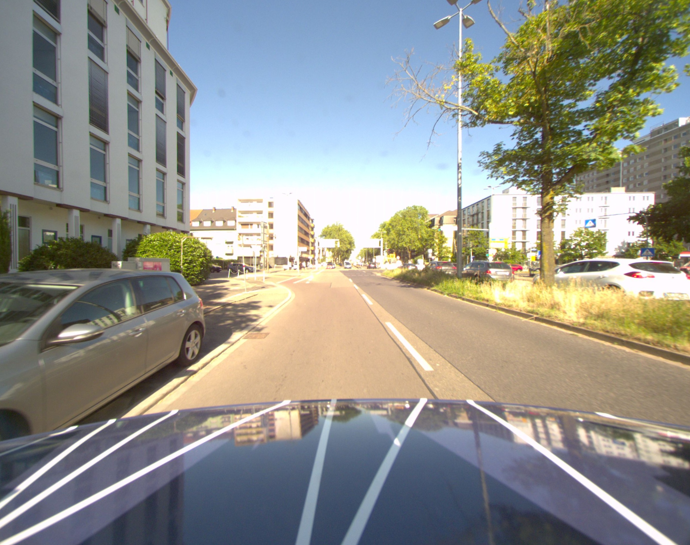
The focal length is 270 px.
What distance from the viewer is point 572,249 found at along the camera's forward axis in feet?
203

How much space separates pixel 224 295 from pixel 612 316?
524 inches

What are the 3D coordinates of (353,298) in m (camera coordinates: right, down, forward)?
(0.37, 1.20, 12.30)

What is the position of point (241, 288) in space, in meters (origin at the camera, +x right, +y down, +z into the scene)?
(-6.38, 1.00, 15.97)

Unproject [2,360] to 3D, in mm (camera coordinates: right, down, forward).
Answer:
(-2520, 649, 1857)

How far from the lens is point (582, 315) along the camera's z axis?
6.36m

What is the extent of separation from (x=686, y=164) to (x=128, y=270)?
159 feet

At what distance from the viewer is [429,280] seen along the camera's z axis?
15669 millimetres

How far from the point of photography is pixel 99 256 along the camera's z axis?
8.93 meters

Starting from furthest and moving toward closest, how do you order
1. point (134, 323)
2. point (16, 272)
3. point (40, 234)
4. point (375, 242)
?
point (375, 242), point (40, 234), point (16, 272), point (134, 323)

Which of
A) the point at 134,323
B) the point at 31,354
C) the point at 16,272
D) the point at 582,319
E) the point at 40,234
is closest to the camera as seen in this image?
the point at 31,354

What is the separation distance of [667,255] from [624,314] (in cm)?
8106

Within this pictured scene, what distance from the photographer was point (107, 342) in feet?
8.37

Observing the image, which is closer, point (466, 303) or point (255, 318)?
point (255, 318)

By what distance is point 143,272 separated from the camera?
9554 millimetres

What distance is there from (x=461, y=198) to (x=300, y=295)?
958 centimetres

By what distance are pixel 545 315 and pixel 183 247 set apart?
664 inches

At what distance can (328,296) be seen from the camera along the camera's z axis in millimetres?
13238

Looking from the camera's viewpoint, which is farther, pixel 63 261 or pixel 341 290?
pixel 341 290

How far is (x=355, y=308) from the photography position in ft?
31.7

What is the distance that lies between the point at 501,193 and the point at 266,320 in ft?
241

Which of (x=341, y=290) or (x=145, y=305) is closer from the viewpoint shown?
(x=145, y=305)

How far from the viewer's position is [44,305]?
91.7 inches
